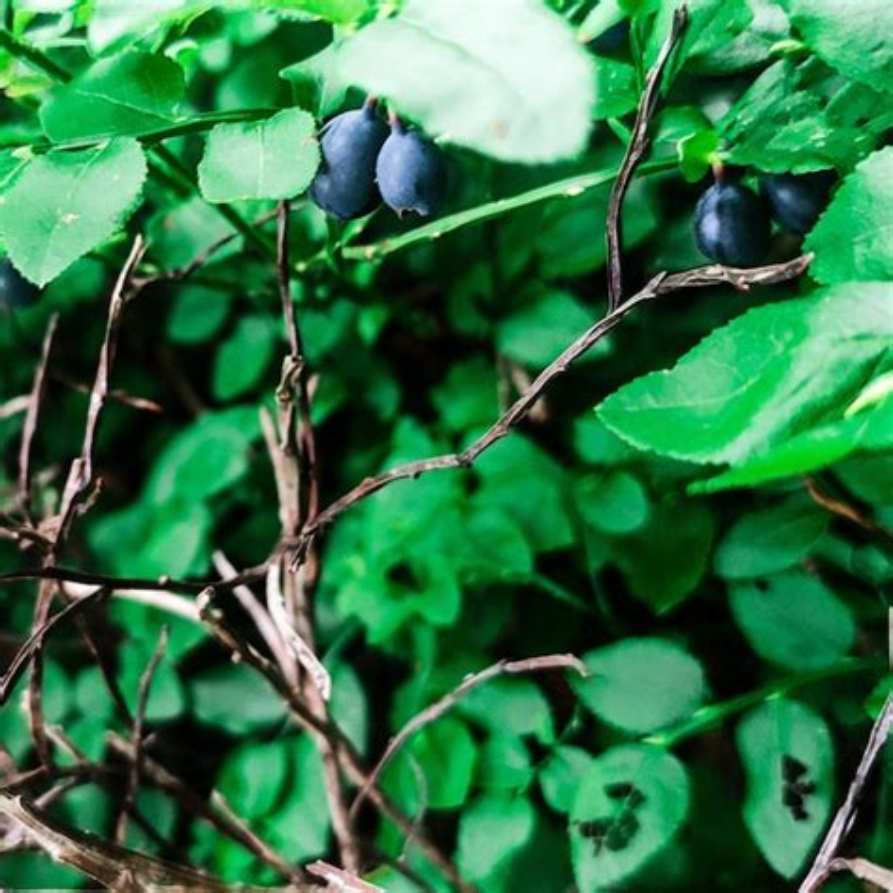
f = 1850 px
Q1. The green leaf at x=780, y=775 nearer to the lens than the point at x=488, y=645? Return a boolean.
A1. true

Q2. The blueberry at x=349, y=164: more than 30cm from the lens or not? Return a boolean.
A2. false

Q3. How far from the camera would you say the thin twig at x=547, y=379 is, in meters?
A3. 0.156m or so.

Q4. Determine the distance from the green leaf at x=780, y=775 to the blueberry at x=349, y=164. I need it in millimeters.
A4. My estimate is 72mm.

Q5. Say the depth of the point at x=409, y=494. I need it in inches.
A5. 8.3in from the camera.

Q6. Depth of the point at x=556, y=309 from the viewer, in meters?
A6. Around 0.213m.

